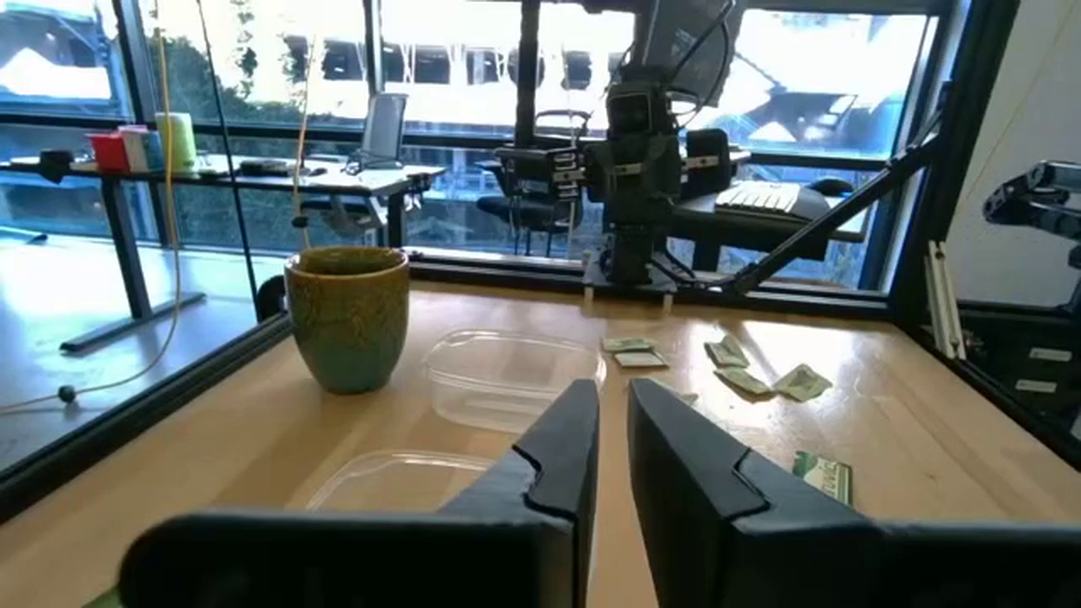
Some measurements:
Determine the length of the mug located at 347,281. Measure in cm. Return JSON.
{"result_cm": 13.2}
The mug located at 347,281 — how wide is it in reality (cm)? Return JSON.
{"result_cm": 9.3}
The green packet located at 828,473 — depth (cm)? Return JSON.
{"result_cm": 40.0}
